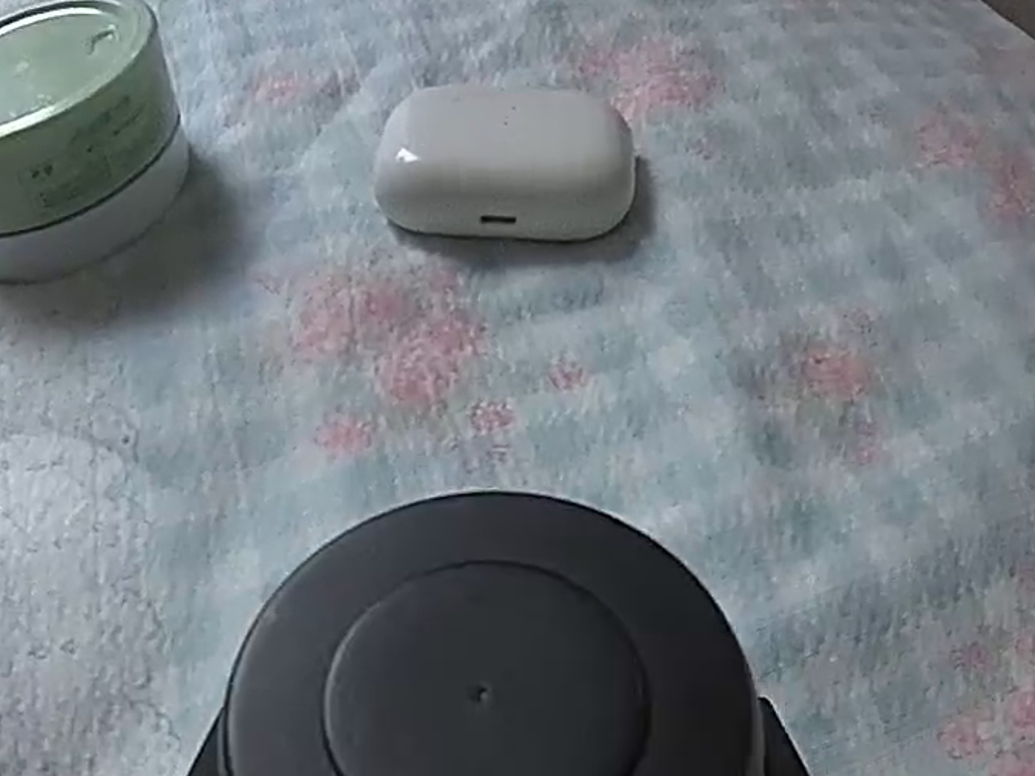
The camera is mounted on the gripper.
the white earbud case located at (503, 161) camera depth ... 195 millimetres.
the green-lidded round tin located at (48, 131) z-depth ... 173 millimetres.
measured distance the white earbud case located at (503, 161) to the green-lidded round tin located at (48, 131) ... 99 millimetres.
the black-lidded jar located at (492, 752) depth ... 81 millimetres.
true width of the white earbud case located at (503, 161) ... 58 millimetres.
